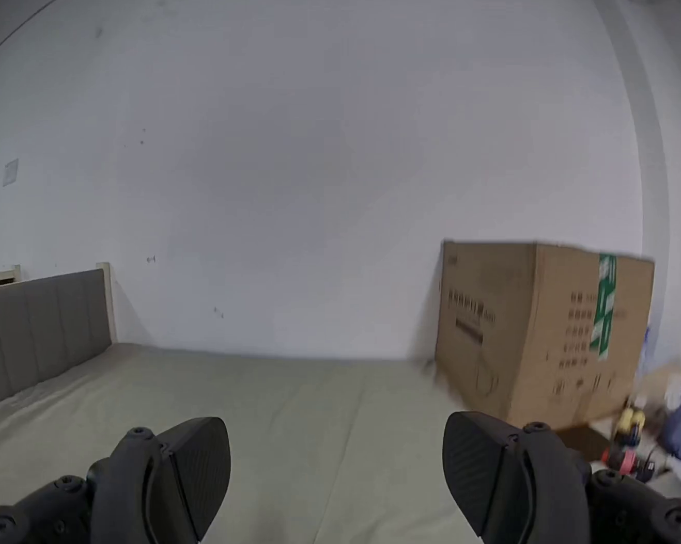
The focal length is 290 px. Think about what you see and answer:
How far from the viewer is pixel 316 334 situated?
1.184 m

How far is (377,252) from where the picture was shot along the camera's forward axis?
1161 mm

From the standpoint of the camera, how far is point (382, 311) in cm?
118.5

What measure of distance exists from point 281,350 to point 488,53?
1696 millimetres

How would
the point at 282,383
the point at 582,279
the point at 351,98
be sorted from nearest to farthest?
the point at 582,279 < the point at 282,383 < the point at 351,98

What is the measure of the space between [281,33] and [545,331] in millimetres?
1518

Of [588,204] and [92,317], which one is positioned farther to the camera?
[588,204]

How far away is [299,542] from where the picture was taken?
33.2 centimetres

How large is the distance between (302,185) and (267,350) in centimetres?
69.4

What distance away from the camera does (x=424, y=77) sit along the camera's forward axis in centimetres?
107.9

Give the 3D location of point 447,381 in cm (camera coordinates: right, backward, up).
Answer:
(38.6, -96.7, -39.1)

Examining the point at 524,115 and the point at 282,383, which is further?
the point at 524,115

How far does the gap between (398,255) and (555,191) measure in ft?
2.825

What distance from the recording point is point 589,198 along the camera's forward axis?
113.8 centimetres

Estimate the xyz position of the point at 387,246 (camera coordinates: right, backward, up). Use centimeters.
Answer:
(18.8, -115.9, 10.3)

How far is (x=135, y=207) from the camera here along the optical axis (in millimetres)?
1112

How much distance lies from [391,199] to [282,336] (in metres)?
0.712

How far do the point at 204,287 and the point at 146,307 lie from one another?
33.4cm

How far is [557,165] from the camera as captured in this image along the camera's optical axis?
1.120m

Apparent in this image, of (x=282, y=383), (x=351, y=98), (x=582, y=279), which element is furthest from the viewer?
(x=351, y=98)

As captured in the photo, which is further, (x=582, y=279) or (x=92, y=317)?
(x=92, y=317)

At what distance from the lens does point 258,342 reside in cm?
118.0

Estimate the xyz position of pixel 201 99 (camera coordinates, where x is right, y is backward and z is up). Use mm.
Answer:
(-613, -1073, 775)
